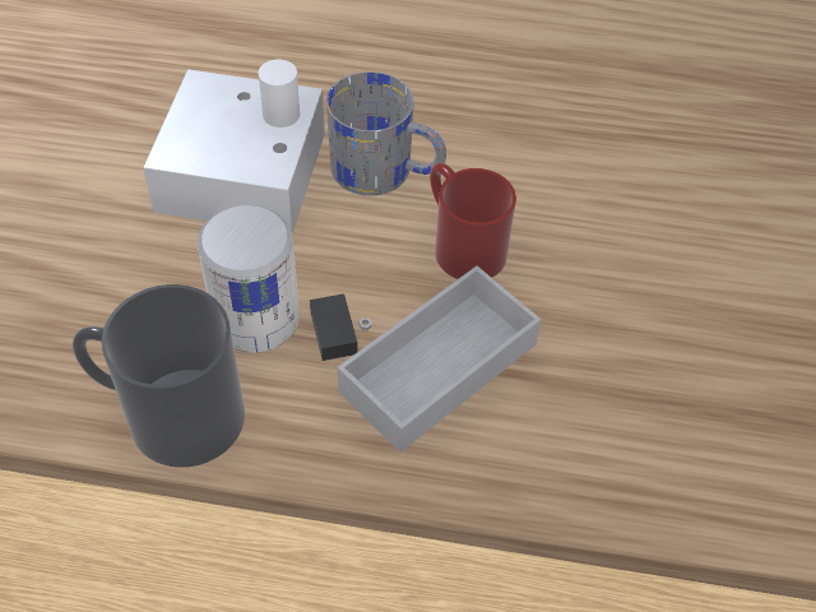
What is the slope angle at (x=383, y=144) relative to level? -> 89 deg
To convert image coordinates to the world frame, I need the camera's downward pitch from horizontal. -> 53 deg
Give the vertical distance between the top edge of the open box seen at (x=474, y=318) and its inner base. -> 3.3 centimeters
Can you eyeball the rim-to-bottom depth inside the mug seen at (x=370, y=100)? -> 8.0 centimeters
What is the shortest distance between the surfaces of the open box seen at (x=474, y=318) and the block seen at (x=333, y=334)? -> 1.8 centimeters
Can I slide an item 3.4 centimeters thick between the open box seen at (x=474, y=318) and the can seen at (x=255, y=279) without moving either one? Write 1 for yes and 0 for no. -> 1
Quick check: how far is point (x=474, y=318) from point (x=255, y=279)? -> 20.6 centimeters
